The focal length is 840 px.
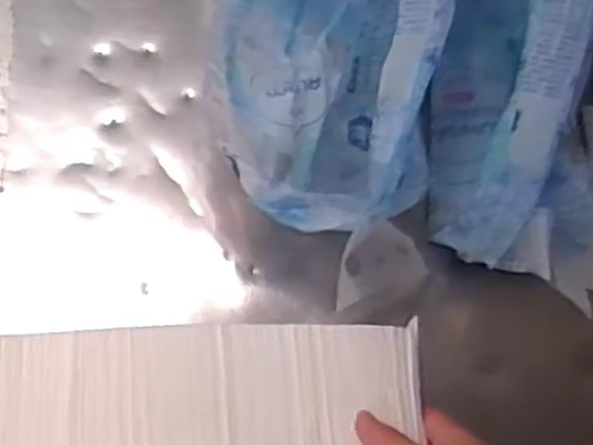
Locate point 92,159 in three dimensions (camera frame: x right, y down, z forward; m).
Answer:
(-0.163, -0.050, 0.655)

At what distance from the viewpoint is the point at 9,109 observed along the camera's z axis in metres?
0.662

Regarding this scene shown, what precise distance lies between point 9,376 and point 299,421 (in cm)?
18.4

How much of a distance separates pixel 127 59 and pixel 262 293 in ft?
0.745

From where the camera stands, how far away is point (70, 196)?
2.135 feet

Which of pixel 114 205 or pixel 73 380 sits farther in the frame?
pixel 114 205

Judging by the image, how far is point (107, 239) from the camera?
64.8 centimetres

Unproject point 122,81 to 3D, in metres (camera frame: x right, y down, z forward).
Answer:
(-0.144, -0.117, 0.682)

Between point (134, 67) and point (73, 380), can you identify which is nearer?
point (73, 380)

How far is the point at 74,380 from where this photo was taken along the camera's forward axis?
1.684 ft

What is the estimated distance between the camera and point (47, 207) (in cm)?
64.4

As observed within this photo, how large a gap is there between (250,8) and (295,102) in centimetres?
8.5

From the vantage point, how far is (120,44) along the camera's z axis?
0.687 m

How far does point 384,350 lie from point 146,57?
12.49 inches

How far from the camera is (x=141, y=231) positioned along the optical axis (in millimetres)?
653

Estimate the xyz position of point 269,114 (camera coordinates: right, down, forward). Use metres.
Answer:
(-0.019, -0.076, 0.586)

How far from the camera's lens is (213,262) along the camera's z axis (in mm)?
649

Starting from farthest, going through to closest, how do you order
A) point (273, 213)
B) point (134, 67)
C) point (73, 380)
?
point (134, 67)
point (273, 213)
point (73, 380)

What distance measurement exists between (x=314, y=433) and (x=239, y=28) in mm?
299

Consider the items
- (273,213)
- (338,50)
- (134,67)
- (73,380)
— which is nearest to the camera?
(73,380)

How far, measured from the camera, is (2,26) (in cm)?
67.9

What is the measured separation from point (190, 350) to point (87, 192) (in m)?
0.188
